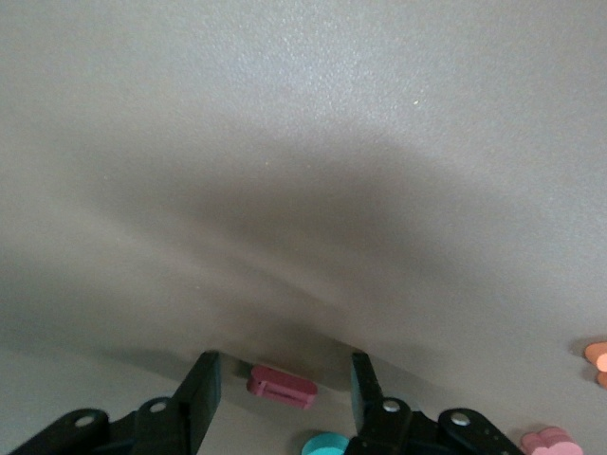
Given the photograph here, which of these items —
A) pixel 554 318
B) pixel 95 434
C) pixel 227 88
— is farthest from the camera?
pixel 554 318

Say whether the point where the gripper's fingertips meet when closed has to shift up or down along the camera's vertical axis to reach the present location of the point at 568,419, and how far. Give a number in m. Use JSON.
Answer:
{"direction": "down", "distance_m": 0.018}

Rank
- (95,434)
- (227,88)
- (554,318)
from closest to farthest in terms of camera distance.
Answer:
(95,434) → (227,88) → (554,318)

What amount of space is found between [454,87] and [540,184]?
0.05 meters

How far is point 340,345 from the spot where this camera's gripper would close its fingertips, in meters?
0.03

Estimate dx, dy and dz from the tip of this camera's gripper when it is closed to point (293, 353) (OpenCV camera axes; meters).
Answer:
(0.005, -0.012, -0.014)

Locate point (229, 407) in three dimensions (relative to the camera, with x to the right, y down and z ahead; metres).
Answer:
(-0.034, 0.076, 0.159)

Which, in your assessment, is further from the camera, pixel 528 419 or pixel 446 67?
pixel 528 419

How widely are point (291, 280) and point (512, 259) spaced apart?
0.275ft

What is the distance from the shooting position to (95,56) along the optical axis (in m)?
0.12

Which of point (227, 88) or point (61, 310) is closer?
point (227, 88)

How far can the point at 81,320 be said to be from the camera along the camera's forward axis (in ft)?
0.49

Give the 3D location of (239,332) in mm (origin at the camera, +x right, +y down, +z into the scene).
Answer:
(-27, 41, 149)

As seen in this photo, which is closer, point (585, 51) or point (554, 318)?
point (585, 51)

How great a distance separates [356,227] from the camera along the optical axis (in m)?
0.14

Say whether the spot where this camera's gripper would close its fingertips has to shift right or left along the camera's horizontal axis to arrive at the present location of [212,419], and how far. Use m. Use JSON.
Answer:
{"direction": "left", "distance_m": 0.031}

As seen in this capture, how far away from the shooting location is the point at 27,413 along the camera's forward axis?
163 mm

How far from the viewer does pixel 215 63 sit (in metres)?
0.12

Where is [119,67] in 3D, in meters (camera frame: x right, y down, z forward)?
(-0.063, -0.055, 0.123)

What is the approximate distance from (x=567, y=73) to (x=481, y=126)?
31 mm

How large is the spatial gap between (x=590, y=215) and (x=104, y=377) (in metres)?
0.20

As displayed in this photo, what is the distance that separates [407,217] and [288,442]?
0.370 feet

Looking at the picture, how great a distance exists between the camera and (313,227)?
0.14 meters

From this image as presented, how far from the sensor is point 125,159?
0.430 feet

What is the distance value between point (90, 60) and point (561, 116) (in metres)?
0.16

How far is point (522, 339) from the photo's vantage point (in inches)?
5.77

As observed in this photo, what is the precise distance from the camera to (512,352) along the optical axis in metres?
0.15
